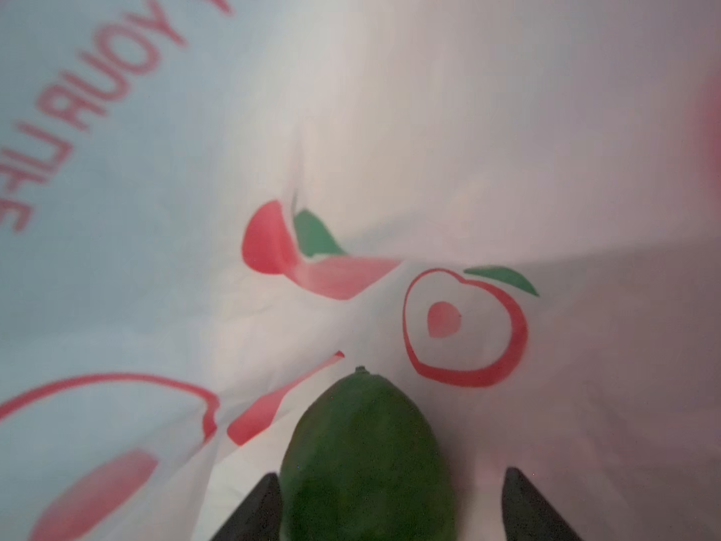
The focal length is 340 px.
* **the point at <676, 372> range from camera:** 7.7 cm
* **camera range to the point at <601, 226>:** 9.7 cm
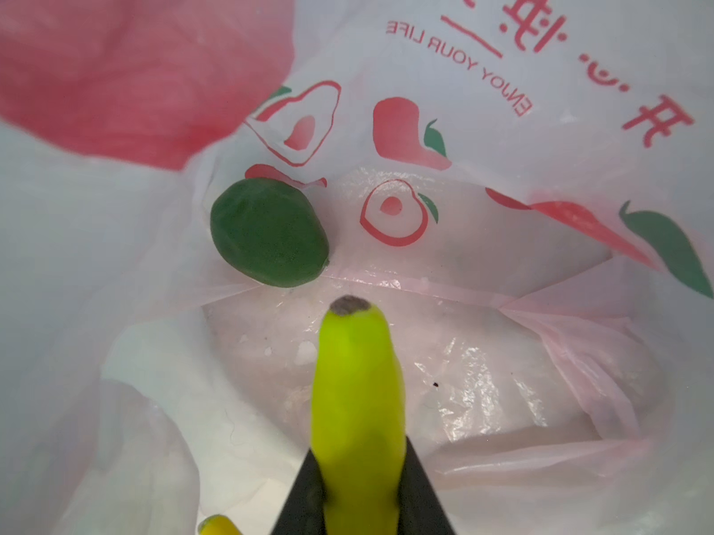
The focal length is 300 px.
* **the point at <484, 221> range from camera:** 22.3 cm
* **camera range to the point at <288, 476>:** 21.7 cm
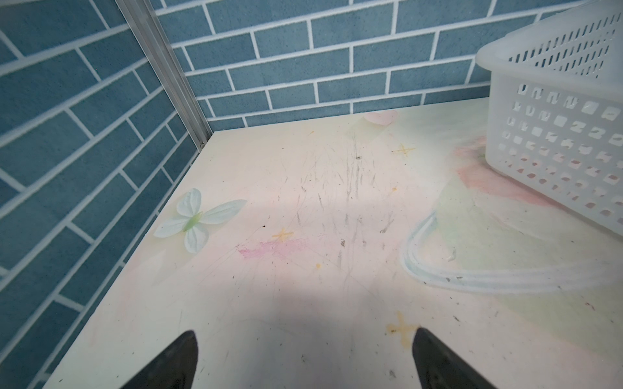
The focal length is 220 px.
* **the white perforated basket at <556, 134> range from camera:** 17.5 cm
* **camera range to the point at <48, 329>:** 22.4 cm
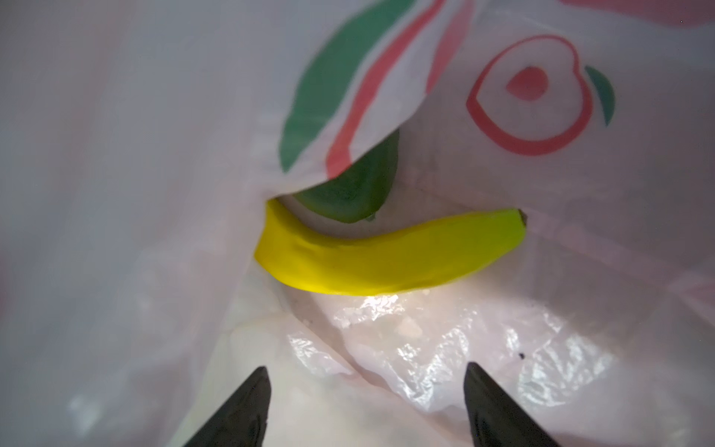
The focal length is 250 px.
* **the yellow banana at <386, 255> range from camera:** 13.9 cm
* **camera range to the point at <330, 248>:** 14.6 cm
